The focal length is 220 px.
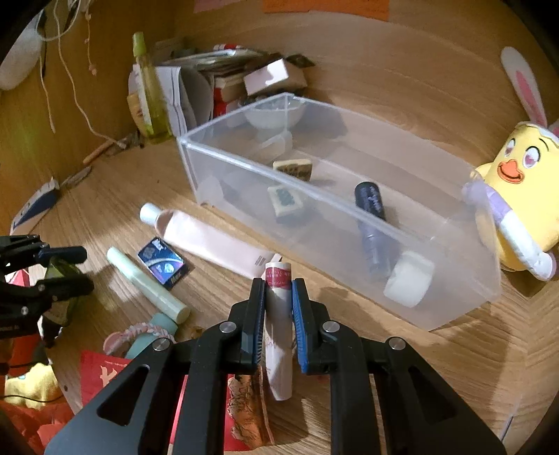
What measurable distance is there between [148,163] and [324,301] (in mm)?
313

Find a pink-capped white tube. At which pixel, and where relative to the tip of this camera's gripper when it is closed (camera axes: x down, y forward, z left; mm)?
(278,325), offset (13, -22, -1)

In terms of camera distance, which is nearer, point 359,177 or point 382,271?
point 382,271

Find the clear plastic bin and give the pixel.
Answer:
[244,164]

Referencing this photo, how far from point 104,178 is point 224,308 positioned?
1.043 ft

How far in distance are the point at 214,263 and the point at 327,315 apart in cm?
10.7

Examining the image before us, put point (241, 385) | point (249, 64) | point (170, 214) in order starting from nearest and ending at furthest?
point (241, 385) → point (170, 214) → point (249, 64)

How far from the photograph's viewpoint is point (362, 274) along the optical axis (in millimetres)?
136

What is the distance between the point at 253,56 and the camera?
0.240m

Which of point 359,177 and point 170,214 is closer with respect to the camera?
point 170,214

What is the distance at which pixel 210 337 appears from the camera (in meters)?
0.070

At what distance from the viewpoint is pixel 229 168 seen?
0.476ft

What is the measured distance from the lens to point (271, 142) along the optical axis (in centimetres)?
26.0

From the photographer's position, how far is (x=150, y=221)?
0.186 meters

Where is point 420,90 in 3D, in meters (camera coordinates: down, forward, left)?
(-0.197, 0.200, -0.202)

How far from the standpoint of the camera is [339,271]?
0.151 metres

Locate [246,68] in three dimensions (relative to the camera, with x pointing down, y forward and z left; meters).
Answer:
(-0.229, 0.236, 0.041)

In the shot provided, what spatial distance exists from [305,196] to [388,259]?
0.059 m

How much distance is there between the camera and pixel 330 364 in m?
0.064

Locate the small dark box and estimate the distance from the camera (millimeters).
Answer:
[161, 263], 163 millimeters
